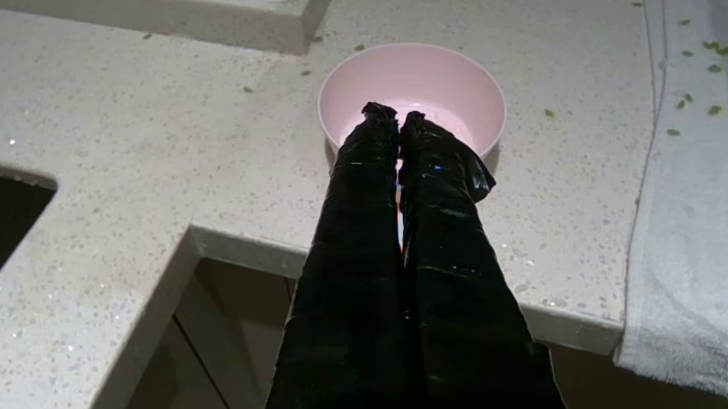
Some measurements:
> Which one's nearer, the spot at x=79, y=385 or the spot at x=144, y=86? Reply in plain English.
Closer: the spot at x=79, y=385
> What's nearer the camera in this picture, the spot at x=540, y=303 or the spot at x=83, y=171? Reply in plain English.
Going with the spot at x=540, y=303.
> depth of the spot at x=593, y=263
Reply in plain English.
About 37.6cm from the camera.
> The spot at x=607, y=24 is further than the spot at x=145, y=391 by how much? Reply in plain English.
Roughly 13.2cm.
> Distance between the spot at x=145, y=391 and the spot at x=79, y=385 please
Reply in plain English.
Straight line: 5.9cm.
